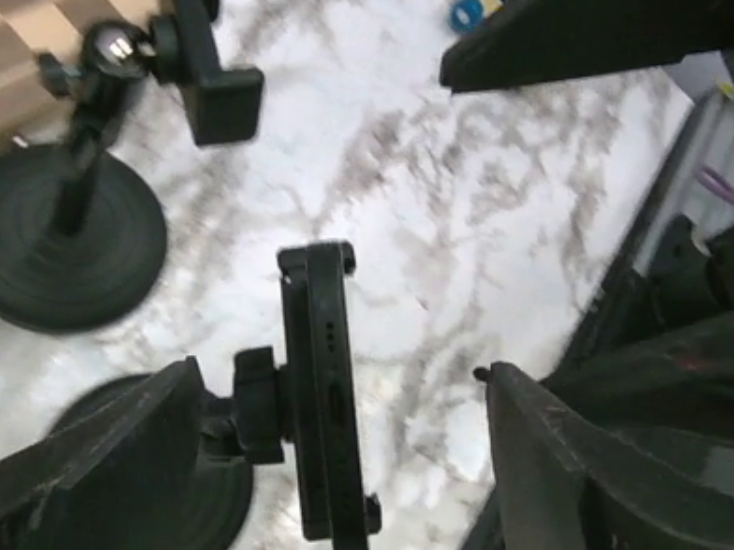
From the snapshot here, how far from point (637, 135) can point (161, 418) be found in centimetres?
64.8

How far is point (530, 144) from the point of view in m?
0.611

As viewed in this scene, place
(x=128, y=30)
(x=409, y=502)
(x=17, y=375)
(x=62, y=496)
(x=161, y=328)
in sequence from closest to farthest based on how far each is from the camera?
(x=62, y=496) < (x=128, y=30) < (x=17, y=375) < (x=161, y=328) < (x=409, y=502)

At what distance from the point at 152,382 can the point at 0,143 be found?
32.6 cm

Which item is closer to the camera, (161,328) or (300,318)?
(300,318)

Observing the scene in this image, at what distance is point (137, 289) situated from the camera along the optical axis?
1.329ft

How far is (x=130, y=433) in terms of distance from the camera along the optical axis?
0.350 ft

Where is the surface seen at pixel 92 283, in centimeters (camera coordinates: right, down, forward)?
(-14.6, 0.5, 39.2)

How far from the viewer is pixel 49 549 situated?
81 mm

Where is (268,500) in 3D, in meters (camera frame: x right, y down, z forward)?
(-0.055, 0.126, 0.408)

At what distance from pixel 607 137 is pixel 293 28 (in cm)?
30.3

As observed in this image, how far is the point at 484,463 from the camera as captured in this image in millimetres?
479

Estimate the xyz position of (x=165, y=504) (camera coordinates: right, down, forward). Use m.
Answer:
(-0.034, 0.039, 0.124)

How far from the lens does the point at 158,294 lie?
1.385 ft

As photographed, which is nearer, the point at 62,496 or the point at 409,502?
the point at 62,496

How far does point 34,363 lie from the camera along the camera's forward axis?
14.93 inches

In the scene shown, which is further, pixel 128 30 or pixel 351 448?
pixel 128 30

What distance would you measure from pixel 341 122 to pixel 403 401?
20.4 cm

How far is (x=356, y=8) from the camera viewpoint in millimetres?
577

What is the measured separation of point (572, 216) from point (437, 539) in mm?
292

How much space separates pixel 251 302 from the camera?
44.7 cm

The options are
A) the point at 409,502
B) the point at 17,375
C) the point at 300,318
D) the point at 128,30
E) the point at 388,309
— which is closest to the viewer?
the point at 300,318

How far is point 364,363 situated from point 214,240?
121 millimetres
